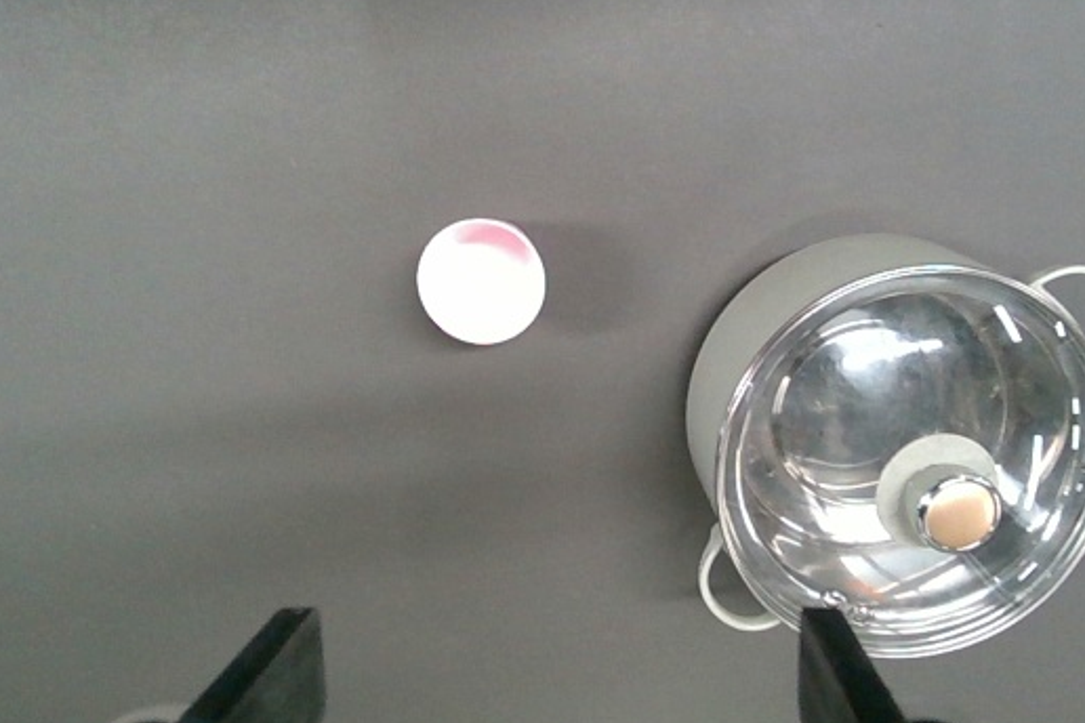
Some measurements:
the pink cup width (real) (mm):
84
the knob width (real) (mm):
37
the grey pot depth value (mm):
463
the knob camera distance (mm):
419
